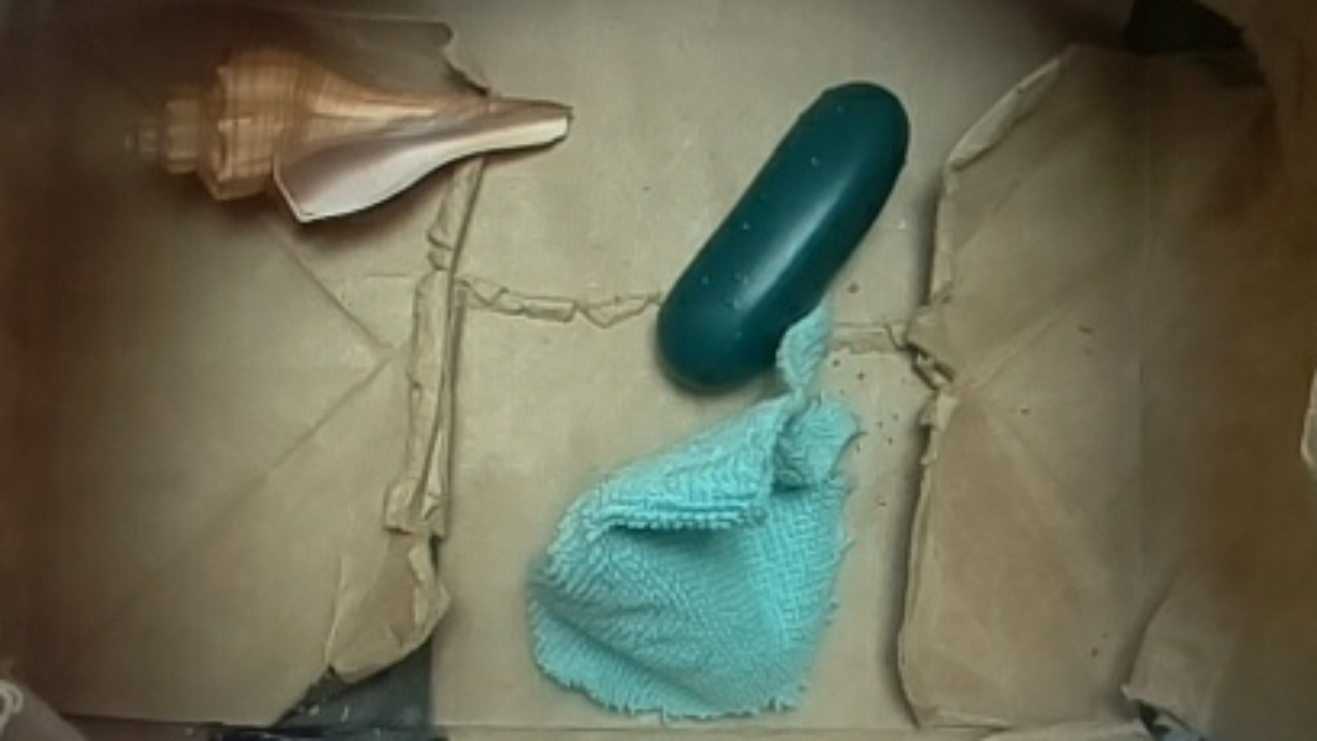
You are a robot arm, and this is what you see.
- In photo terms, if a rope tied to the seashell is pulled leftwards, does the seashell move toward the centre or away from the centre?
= away from the centre
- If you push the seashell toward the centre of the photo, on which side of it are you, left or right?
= left
